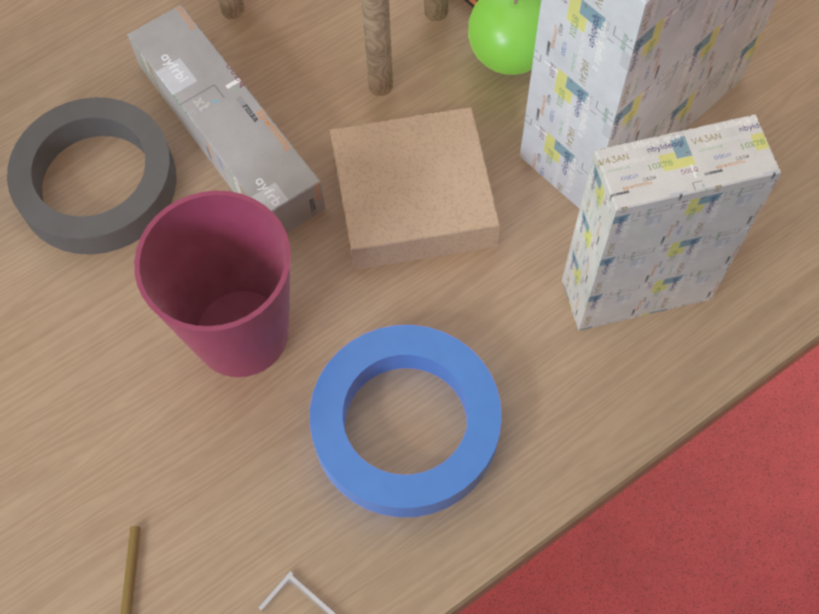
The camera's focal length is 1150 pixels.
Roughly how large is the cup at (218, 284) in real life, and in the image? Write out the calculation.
Actual size ≈ 8.5 cm
Endpoints: (173, 330), (281, 224)
Size in pixels = √((281 − 173)² + (330 − 224)²) = 151 px
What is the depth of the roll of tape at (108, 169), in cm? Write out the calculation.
Actual size ≈ 10.6 cm
Endpoints: (16, 205), (168, 146)
Size in pixels = √((168 − 16)² + (205 − 146)²) = 163 px
Depth = focal length × actual size ÷ size in pixels = 1150 × 10.6 ÷ 163 = 74.8 cm
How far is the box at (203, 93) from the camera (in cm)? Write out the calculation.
Actual size ≈ 17.9 cm
Endpoints: (148, 23), (304, 221)
Size in pixels = √((304 − 148)² + (221 − 23)²) = 252 px
Depth = focal length × actual size ÷ size in pixels = 1150 × 17.9 ÷ 252 = 81.7 cm
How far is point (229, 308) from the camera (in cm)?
74.7
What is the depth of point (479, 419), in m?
0.693
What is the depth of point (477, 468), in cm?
68.1
